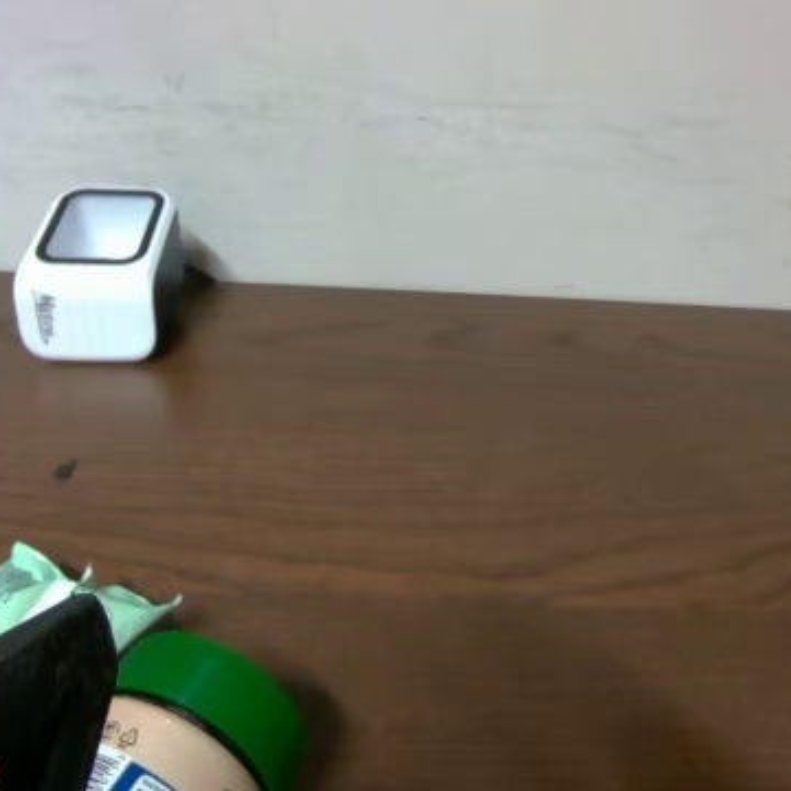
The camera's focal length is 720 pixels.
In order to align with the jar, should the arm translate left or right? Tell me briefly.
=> Left for the jar.
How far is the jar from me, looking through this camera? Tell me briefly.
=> It's 0.195 m away.
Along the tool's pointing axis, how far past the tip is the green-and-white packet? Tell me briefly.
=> 0.145 m.
